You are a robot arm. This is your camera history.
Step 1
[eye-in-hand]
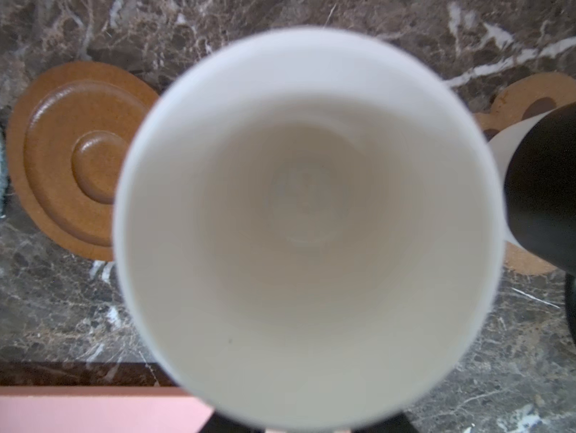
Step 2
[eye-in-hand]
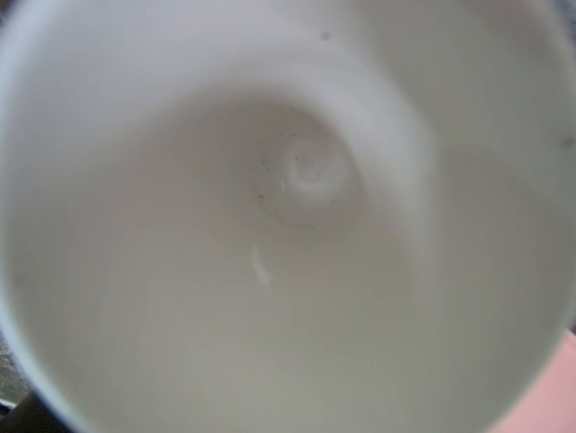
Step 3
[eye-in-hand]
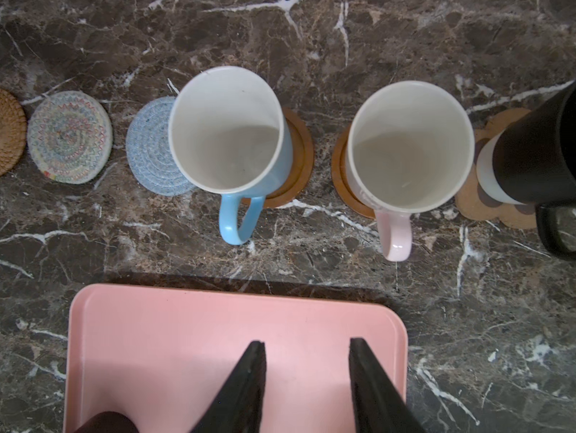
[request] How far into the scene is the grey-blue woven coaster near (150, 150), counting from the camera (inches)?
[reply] 12
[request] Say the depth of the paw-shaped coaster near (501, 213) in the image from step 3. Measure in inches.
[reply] 9
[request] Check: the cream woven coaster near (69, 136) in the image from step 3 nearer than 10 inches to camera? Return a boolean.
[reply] False
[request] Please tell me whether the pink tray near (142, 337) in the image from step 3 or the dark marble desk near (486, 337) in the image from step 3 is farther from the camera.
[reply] pink tray
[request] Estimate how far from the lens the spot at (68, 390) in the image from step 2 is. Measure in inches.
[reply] 2
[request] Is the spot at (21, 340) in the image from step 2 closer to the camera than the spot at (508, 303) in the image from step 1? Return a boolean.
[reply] True
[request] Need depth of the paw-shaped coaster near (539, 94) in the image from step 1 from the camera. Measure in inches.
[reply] 5
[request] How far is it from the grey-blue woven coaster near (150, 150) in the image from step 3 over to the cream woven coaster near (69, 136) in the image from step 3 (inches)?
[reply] 4
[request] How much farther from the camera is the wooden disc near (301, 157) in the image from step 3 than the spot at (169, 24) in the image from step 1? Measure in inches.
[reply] 5
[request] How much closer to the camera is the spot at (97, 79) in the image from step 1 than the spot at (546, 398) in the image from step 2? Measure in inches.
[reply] 1
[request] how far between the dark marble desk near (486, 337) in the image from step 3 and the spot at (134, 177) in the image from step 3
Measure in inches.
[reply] 17
